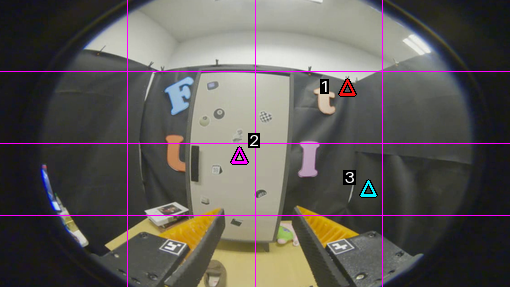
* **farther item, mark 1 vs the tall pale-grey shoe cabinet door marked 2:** Mark 1
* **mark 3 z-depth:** 30.4 inches
